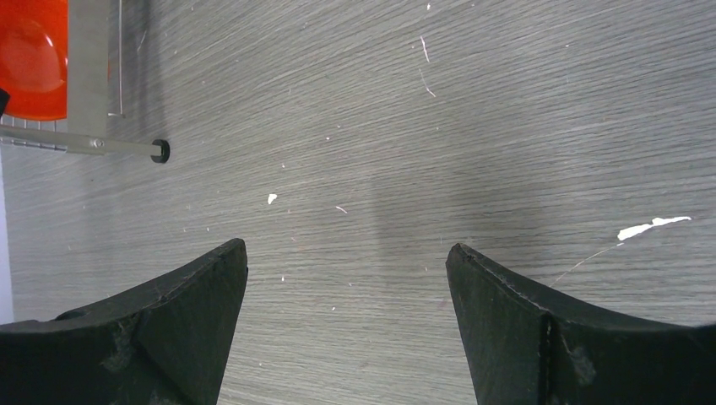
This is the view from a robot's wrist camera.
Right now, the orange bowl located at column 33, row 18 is 34.8 cm from the gripper tips.
